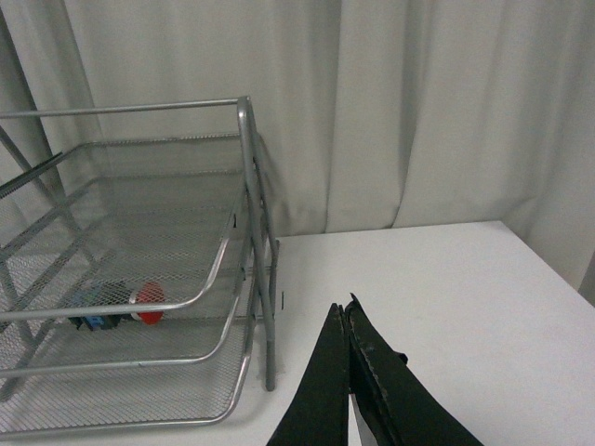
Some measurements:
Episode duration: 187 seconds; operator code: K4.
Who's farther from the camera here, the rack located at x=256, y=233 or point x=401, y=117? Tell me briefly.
Point x=401, y=117 is further.
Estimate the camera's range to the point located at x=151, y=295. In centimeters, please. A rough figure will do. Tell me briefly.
The point located at x=151, y=295 sits about 29 cm away.
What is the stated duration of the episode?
The stated duration of the episode is 187 seconds.
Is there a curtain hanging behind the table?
Yes, a pale curtain hangs behind the table.
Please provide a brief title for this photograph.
Wire Rack on a White Table
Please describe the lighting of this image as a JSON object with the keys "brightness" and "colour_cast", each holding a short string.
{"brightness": "bright and even", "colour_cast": "largely neutral"}
